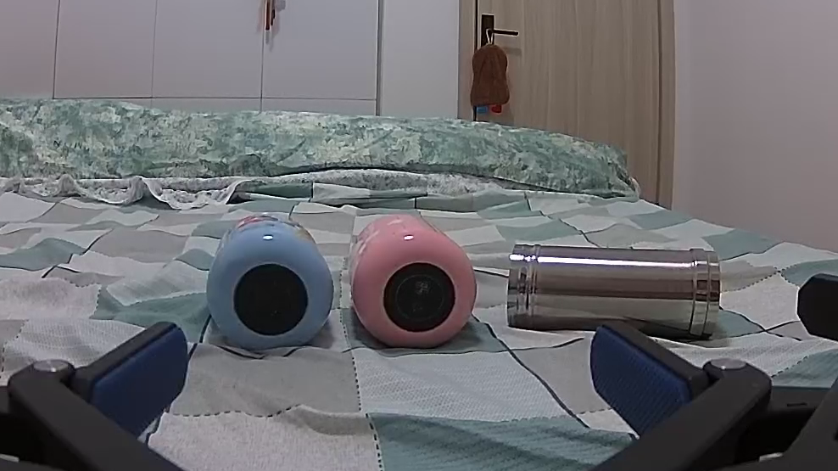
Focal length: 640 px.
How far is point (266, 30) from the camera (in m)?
2.33
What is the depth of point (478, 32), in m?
2.41
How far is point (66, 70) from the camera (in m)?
2.27
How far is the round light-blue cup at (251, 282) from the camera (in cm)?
41.0
